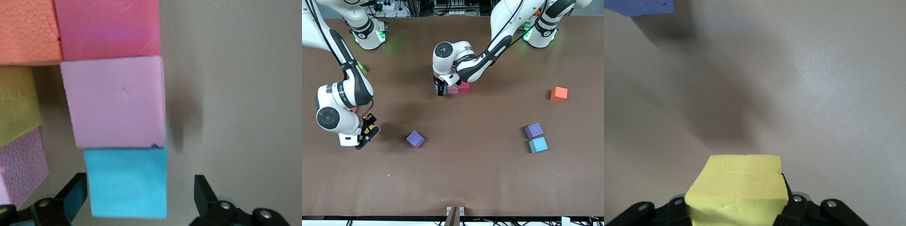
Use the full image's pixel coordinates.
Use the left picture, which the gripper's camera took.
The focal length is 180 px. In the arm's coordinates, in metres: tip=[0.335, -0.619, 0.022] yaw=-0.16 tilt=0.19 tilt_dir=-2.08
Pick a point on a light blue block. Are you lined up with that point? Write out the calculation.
Light blue block: pixel (127, 183)
Spot straight below the gripper: (140, 183)
Gap right in the picture: about -0.006 m
Gap up in the picture: about 0.018 m
Picture right, in the arm's axes = (cos(yaw), sin(yaw)) = (cos(-0.16), sin(-0.16)) = (0.987, -0.159)
Picture up, in the arm's axes = (-sin(yaw), cos(yaw)) = (0.159, 0.987)
Move = gap right * picture right + gap up * picture up = -0.006 * (0.987, -0.159) + 0.018 * (0.159, 0.987) = (-0.003, 0.019) m
Target = tip + move = (0.335, -0.619) + (-0.003, 0.019) = (0.332, -0.600) m
Distance to move = sqrt((-0.003)^2 + 0.019^2) = 0.019 m
Lined up (within 0.02 m)? 0.019 < 0.02, so yes
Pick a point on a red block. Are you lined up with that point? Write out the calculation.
Red block: pixel (106, 28)
Spot straight below the gripper: (140, 183)
Gap right in the picture: about -0.012 m
Gap up in the picture: about 0.125 m
Picture right, in the arm's axes = (cos(yaw), sin(yaw)) = (cos(-0.16), sin(-0.16)) = (0.987, -0.159)
Picture up, in the arm's axes = (-sin(yaw), cos(yaw)) = (0.159, 0.987)
Move = gap right * picture right + gap up * picture up = -0.012 * (0.987, -0.159) + 0.125 * (0.159, 0.987) = (0.008, 0.125) m
Target = tip + move = (0.335, -0.619) + (0.008, 0.125) = (0.343, -0.494) m
Distance to move = sqrt(0.008^2 + 0.125^2) = 0.125 m
Lined up (within 0.02 m)? 0.125 >= 0.02, so no
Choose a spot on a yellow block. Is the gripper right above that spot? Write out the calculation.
Yellow block: pixel (17, 103)
Spot straight below the gripper: (140, 183)
Gap right in the picture: about -0.103 m
Gap up in the picture: about 0.075 m
Picture right, in the arm's axes = (cos(yaw), sin(yaw)) = (cos(-0.16), sin(-0.16)) = (0.987, -0.159)
Picture up, in the arm's axes = (-sin(yaw), cos(yaw)) = (0.159, 0.987)
Move = gap right * picture right + gap up * picture up = -0.103 * (0.987, -0.159) + 0.075 * (0.159, 0.987) = (-0.090, 0.090) m
Target = tip + move = (0.335, -0.619) + (-0.090, 0.090) = (0.245, -0.529) m
Distance to move = sqrt((-0.090)^2 + 0.090^2) = 0.127 m
Lined up (within 0.02 m)? 0.127 >= 0.02, so no
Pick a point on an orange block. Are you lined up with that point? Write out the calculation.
Orange block: pixel (28, 30)
Spot straight below the gripper: (140, 183)
Gap right in the picture: about -0.059 m
Gap up in the picture: about 0.124 m
Picture right, in the arm's axes = (cos(yaw), sin(yaw)) = (cos(-0.16), sin(-0.16)) = (0.987, -0.159)
Picture up, in the arm's axes = (-sin(yaw), cos(yaw)) = (0.159, 0.987)
Move = gap right * picture right + gap up * picture up = -0.059 * (0.987, -0.159) + 0.124 * (0.159, 0.987) = (-0.039, 0.132) m
Target = tip + move = (0.335, -0.619) + (-0.039, 0.132) = (0.296, -0.487) m
Distance to move = sqrt((-0.039)^2 + 0.132^2) = 0.138 m
Lined up (within 0.02 m)? 0.138 >= 0.02, so no
